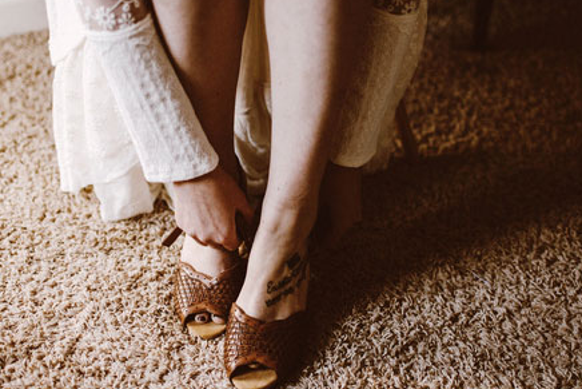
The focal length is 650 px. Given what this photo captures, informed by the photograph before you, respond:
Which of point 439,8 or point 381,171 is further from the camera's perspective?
point 439,8

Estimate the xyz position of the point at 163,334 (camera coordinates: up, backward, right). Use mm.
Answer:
(-178, -816, -162)

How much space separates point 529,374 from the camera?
2.61 ft

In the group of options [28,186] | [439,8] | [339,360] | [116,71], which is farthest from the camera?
[439,8]

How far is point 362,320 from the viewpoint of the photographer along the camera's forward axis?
852mm

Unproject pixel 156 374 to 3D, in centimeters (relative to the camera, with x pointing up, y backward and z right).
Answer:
(-22, -77, -16)

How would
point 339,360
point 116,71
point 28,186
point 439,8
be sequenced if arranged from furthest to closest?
point 439,8
point 28,186
point 339,360
point 116,71

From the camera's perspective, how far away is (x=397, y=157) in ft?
3.67

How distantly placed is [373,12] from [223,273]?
1.19 ft

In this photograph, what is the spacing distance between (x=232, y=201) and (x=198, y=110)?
118 mm

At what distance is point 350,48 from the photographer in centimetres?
68

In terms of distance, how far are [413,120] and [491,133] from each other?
137 millimetres

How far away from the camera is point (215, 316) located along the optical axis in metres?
0.83

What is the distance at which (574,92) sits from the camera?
125 cm

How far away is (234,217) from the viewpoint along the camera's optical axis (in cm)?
78

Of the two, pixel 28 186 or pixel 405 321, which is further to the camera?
pixel 28 186

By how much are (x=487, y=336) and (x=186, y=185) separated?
0.43m

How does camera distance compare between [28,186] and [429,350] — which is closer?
[429,350]

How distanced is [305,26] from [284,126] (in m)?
0.12

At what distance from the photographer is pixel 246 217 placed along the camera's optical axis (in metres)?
0.82

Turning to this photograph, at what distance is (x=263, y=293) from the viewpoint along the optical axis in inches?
30.8

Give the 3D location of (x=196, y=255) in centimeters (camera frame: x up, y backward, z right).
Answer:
(-8, -83, -12)

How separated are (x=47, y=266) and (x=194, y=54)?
0.39m
